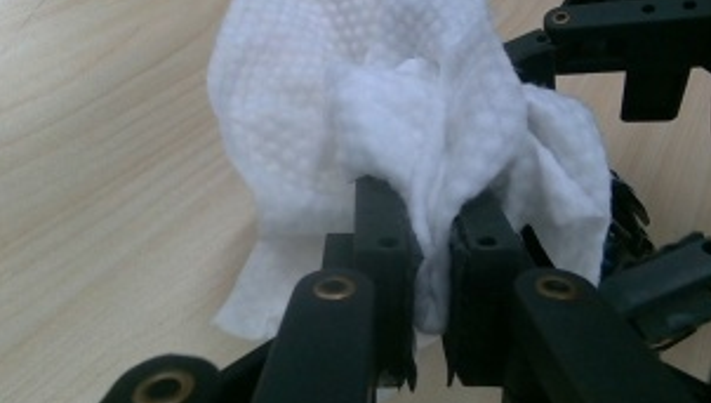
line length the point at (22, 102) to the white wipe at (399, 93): 17 cm
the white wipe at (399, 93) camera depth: 10 cm
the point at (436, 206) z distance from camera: 9 cm
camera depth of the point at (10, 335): 16 cm
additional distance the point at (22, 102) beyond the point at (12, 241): 3 cm
